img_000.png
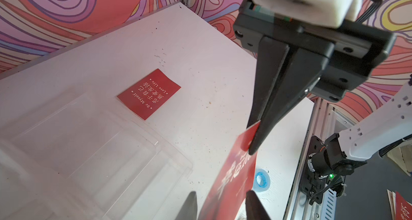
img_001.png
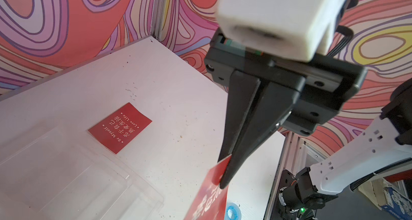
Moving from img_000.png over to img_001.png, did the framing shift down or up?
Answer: up
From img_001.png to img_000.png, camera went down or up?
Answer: down
